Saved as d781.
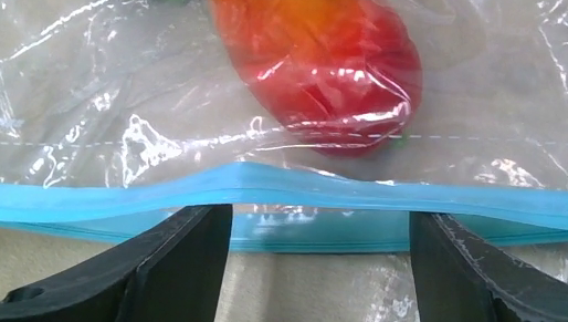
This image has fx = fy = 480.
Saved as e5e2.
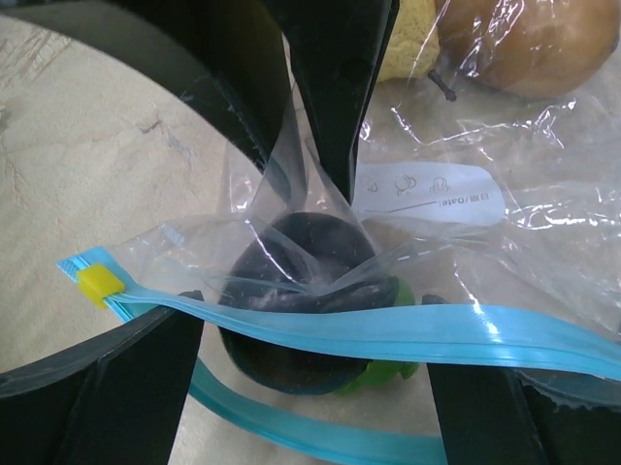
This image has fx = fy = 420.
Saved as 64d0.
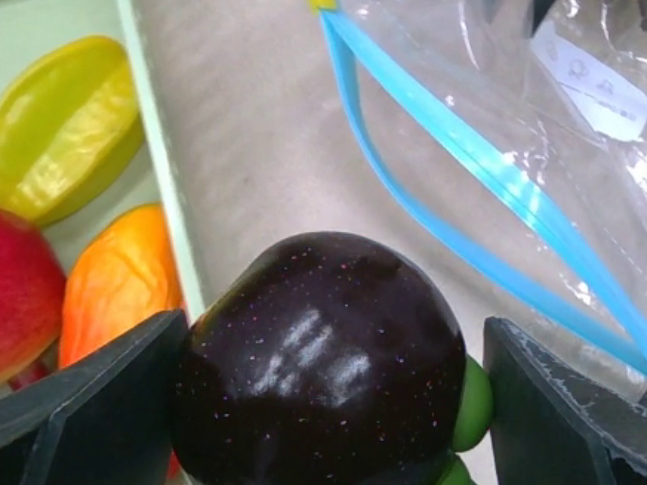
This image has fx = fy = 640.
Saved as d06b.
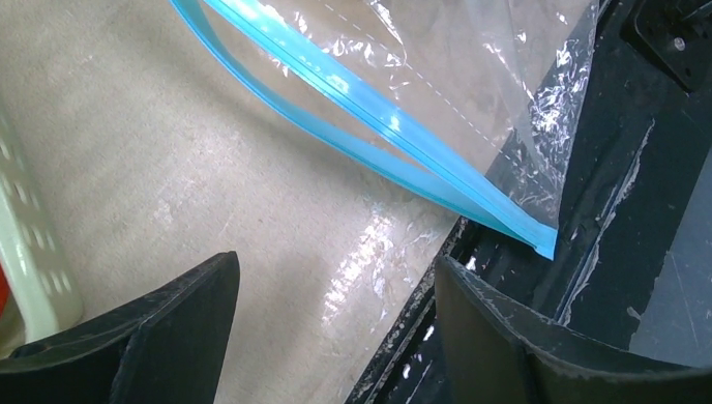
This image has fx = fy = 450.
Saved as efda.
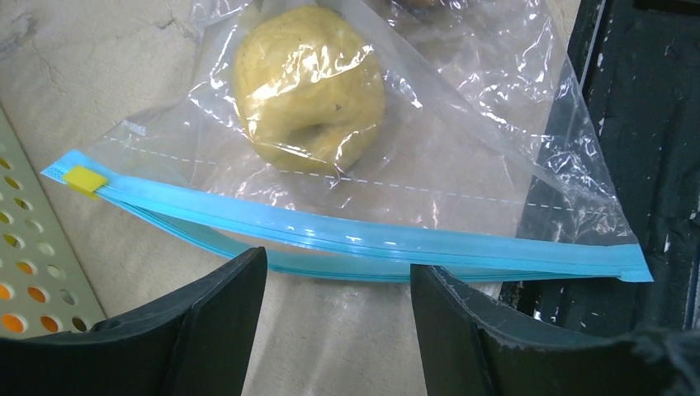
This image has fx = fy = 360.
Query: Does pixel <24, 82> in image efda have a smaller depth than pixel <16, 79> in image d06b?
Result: Nope
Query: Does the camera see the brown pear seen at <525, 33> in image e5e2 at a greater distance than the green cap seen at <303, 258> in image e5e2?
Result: Yep
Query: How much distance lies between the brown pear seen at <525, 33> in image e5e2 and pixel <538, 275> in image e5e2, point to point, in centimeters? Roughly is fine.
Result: 11
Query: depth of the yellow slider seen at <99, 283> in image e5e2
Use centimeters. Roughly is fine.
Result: 14
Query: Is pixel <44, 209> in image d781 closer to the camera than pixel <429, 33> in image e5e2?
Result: Yep
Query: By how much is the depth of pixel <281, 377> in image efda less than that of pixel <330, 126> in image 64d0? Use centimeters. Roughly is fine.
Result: 16
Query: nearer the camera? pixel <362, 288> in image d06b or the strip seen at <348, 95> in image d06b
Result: strip seen at <348, 95> in image d06b
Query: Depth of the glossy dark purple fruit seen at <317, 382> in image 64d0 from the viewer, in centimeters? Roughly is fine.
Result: 11
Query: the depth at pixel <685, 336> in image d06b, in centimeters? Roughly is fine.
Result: 27
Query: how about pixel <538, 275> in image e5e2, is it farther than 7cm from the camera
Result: Yep
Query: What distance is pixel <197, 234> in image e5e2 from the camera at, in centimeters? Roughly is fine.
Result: 21
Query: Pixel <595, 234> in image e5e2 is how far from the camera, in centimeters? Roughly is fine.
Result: 18
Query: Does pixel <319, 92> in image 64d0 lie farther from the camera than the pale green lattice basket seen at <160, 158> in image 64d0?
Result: Yep
